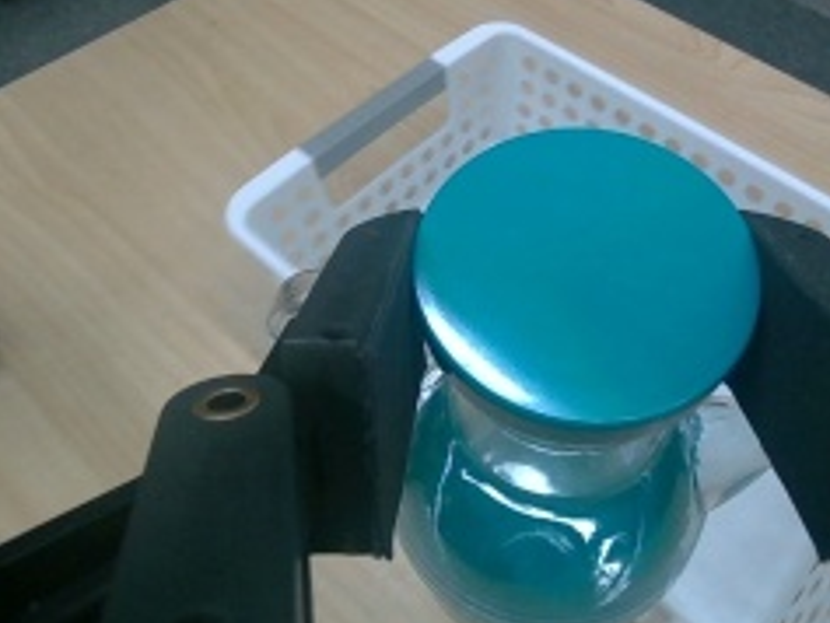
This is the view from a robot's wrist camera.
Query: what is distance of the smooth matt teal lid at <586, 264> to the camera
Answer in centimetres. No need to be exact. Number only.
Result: 9
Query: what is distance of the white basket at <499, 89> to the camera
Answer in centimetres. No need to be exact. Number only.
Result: 40
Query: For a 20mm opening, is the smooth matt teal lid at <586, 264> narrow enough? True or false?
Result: False
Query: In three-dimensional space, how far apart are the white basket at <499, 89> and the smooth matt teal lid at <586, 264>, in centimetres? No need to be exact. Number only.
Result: 32
